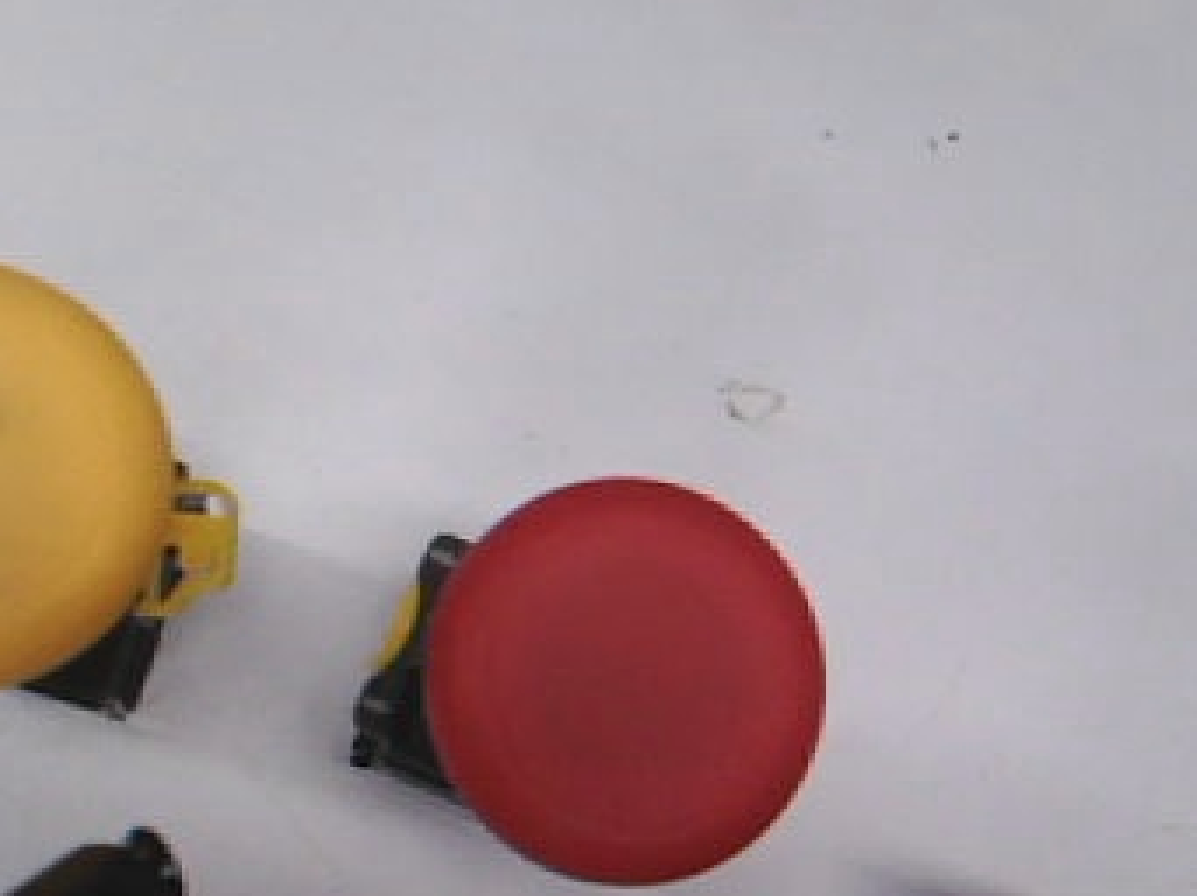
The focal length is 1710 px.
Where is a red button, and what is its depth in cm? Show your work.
Location: (624, 649)
Opposite edges: (626, 481), (626, 880)
Size in pixels = 880 − 481 = 399 px
Physical size ≈ 3.8 cm
Depth = focal length × physical size ÷ size in pixels = 1710 × 3.8 ÷ 399 = 16.3 cm
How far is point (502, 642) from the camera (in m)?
0.158
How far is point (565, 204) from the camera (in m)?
0.244
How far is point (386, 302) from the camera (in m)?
0.235
